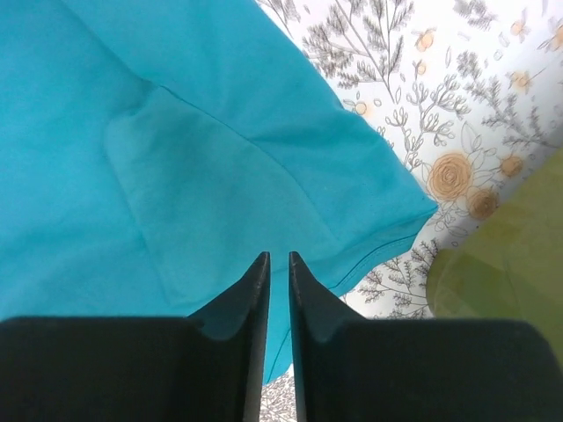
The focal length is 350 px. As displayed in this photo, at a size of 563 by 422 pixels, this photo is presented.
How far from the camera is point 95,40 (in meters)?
0.22

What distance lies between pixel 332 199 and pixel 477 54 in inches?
6.18

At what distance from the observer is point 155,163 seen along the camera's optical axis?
0.24 metres

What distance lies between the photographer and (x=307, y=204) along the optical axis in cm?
26.3

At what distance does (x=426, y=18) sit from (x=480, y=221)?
170 millimetres

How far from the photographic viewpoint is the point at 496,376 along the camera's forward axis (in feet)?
0.10

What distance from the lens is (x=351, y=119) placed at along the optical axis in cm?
25.2

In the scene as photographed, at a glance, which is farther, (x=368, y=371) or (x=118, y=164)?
(x=118, y=164)

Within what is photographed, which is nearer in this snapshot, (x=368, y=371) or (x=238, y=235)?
(x=368, y=371)

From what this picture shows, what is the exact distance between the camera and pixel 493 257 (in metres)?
0.24

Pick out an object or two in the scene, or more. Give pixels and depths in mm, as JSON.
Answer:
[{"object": "cloth", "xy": [177, 131], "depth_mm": 235}]

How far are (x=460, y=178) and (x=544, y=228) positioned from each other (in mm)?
77

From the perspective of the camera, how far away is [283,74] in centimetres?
23.8

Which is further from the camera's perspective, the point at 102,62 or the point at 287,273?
the point at 287,273

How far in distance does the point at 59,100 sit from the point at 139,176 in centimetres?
6.9

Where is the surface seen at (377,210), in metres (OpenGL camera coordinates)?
(0.070, 0.003, -0.253)

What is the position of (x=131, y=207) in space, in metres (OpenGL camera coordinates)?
(-0.108, 0.005, -0.248)

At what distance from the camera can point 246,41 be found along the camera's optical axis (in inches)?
9.05
